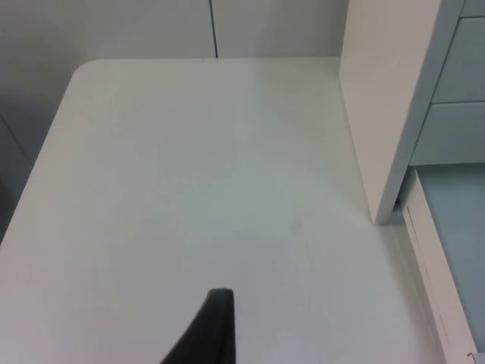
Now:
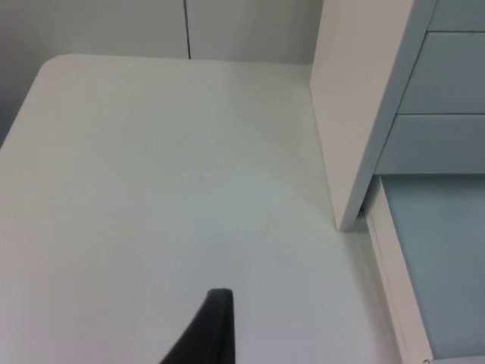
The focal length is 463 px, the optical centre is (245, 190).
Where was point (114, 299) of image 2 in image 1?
[152, 298]
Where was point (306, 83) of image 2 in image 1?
[335, 76]
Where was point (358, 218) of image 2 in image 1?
[394, 210]
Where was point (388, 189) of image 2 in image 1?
[424, 181]
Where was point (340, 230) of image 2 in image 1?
[375, 224]
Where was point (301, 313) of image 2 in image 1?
[339, 309]
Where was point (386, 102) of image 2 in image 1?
[419, 92]
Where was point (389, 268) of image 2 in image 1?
[428, 261]
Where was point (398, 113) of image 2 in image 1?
[432, 102]
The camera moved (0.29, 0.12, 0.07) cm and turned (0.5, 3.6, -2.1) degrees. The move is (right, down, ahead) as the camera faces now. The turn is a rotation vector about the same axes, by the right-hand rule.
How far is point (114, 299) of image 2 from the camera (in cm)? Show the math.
Match in image 1: (152, 298)
Lens distortion: small
With the camera's turn undone = (152, 298) rotated by (-0.5, -3.6, 2.1) degrees = (117, 300)
Disparity in x = 117 - 114 = 3 px, too small to triangulate
Depth ≈ 45.4 cm
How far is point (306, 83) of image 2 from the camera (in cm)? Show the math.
Match in image 1: (335, 76)
Lens distortion: small
With the camera's turn undone = (335, 76) rotated by (-0.5, -3.6, 2.1) degrees = (309, 84)
Disparity in x = 309 - 306 = 3 px, too small to triangulate
Depth ≈ 67.0 cm
